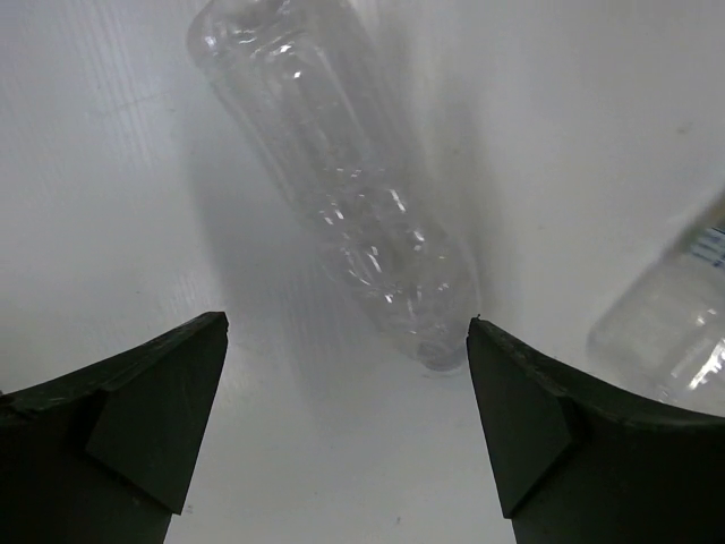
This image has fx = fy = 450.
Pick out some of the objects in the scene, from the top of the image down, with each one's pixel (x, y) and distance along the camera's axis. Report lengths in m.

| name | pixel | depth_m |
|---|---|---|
| clear plastic bottle | [303, 78] | 0.207 |
| clear plastic bottle | [665, 337] | 0.271 |

